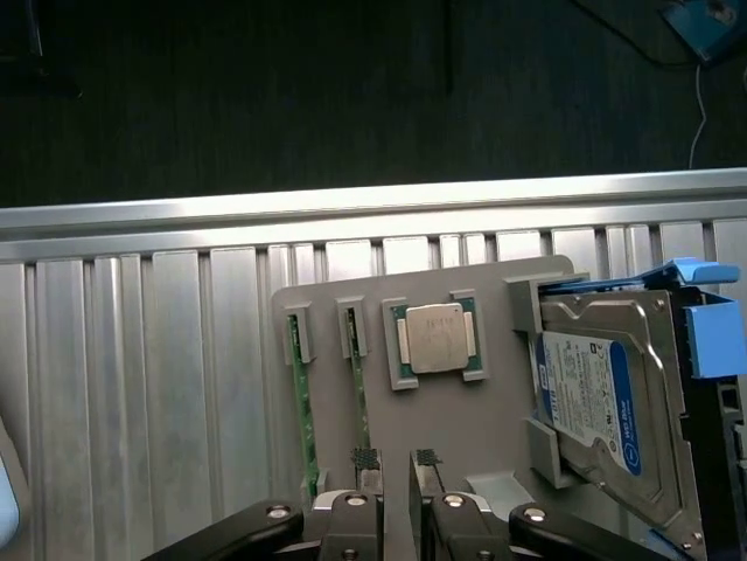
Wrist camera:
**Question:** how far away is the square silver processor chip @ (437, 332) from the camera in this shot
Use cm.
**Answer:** approx. 29.5 cm

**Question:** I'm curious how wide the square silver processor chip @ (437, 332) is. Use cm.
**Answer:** approx. 3.8 cm

